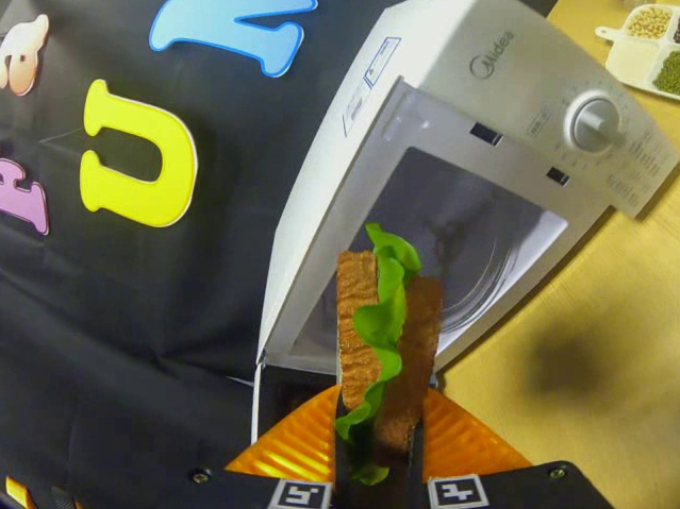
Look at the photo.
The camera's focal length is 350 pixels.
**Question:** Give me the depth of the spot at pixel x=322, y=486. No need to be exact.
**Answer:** It's 64 mm away.

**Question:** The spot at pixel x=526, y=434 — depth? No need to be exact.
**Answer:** 273 mm or so.

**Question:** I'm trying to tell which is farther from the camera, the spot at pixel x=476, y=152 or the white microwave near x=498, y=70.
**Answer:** The spot at pixel x=476, y=152 is deeper.

